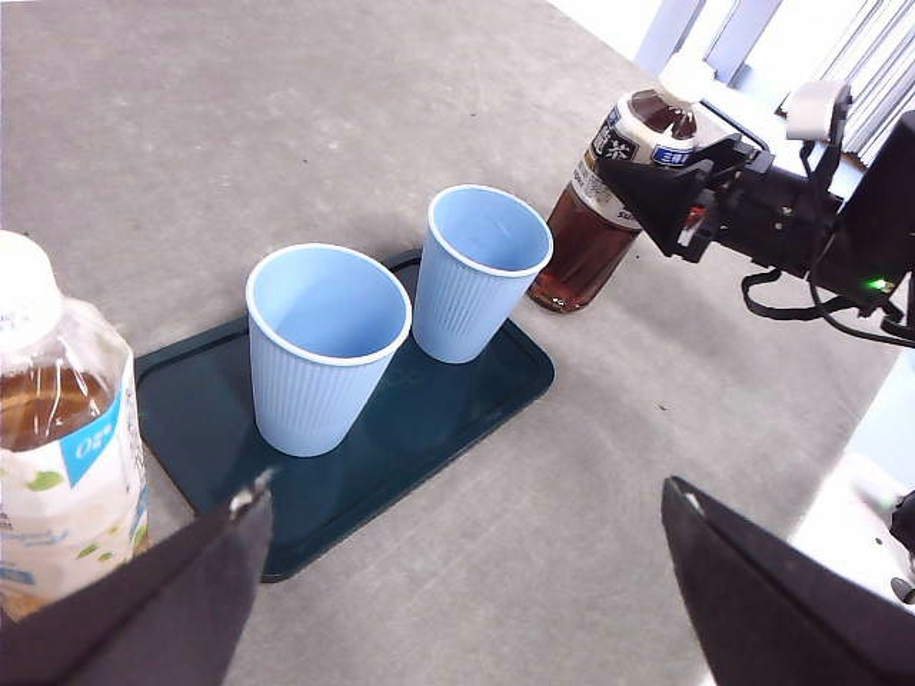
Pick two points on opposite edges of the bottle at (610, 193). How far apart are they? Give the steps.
True size ≈ 21.2 cm
Opposite edges: (539, 304), (697, 61)
Size in pixels = √((697 − 539)² + (304 − 61)²) = 290 px
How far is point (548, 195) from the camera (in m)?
0.665
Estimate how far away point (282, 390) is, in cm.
33.4
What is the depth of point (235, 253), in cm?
48.2
